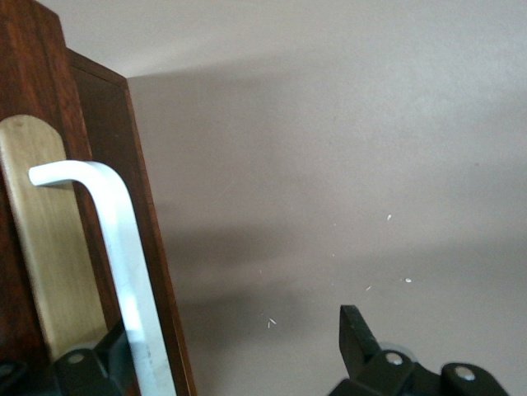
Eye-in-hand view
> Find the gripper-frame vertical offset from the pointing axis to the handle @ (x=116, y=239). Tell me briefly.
Estimate: 2 in up.
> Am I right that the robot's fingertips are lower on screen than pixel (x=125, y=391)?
No.
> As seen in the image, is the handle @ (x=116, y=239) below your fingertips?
No.
